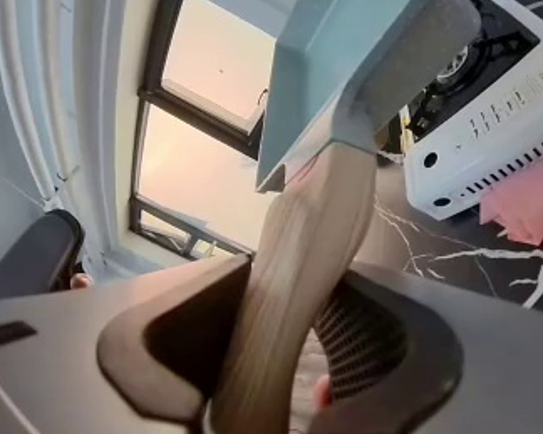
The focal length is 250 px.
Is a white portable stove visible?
yep
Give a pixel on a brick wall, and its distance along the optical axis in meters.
This photo doesn't show any brick wall.
